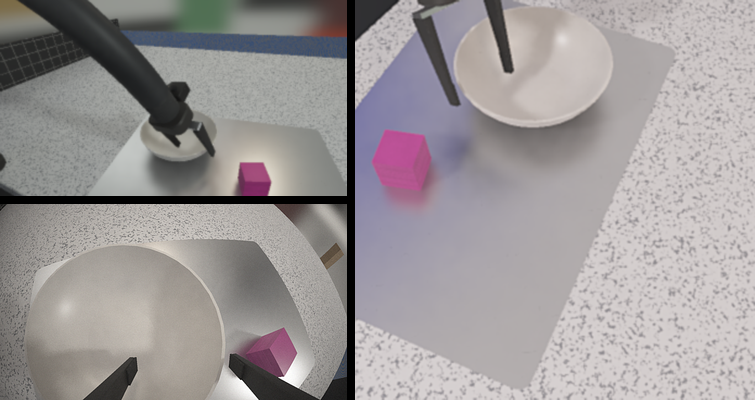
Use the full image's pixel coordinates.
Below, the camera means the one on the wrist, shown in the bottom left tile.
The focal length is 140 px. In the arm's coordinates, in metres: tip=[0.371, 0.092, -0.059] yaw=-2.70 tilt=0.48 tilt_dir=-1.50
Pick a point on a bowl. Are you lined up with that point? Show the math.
Bowl: at (123, 323)
Going straight down, the gripper lands at: (179, 364)
Offset right in the image: about -0.058 m
Offset up in the image: about 0.043 m
Image right, in the arm's axes = (cos(yaw), sin(yaw)) = (cos(-2.70), sin(-2.70)) = (-0.904, -0.427)
Image up, in the arm's axes = (-sin(yaw), cos(yaw)) = (0.427, -0.904)
Move = offset right * image right + offset up * image up = -0.058 * (-0.904, -0.427) + 0.043 * (0.427, -0.904) = (0.071, -0.014) m
New position = tip + move = (0.371, 0.092) + (0.071, -0.014) = (0.442, 0.078) m
Length of the move = sqrt(0.071^2 + (-0.014)^2) = 0.072 m
Lined up (within 0.02 m)? 0.072 >= 0.02, so no
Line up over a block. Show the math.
Block: at (273, 352)
Going straight down, the gripper lands at: (179, 364)
Offset right in the image: about 0.102 m
Offset up in the image: about 0.000 m
Image right, in the arm's axes = (cos(yaw), sin(yaw)) = (cos(-2.70), sin(-2.70)) = (-0.904, -0.427)
Image up, in the arm's axes = (-sin(yaw), cos(yaw)) = (0.427, -0.904)
Move = offset right * image right + offset up * image up = 0.102 * (-0.904, -0.427) + 0.000 * (0.427, -0.904) = (-0.092, -0.044) m
New position = tip + move = (0.371, 0.092) + (-0.092, -0.044) = (0.279, 0.048) m
Length of the move = sqrt((-0.092)^2 + (-0.044)^2) = 0.102 m
Lined up before moving (within 0.02 m)? 0.102 >= 0.02, so no
